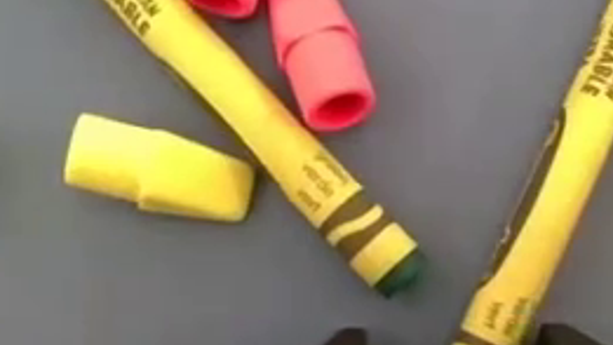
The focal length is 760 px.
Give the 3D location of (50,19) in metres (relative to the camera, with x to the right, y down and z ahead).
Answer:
(-0.037, -0.022, 0.120)

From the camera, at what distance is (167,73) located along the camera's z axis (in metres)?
0.117

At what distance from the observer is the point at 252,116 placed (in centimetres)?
10.7

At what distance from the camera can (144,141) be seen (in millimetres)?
108

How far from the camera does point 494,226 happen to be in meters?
0.108

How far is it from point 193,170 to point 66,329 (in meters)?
0.030

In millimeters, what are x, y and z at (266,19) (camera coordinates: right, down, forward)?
(-6, -22, 117)

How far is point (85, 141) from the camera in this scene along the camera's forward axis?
10.7cm

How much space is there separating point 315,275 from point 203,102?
30 mm

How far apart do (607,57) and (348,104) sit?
0.120 feet

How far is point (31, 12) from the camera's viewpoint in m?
0.120

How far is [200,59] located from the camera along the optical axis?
10.9 cm

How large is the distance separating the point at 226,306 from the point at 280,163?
0.022m

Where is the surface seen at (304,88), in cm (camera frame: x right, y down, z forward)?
(0.0, -1.1, 10.6)

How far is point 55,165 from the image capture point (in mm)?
116

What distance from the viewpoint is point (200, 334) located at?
11.0 centimetres

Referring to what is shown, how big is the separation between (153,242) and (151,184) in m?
0.011
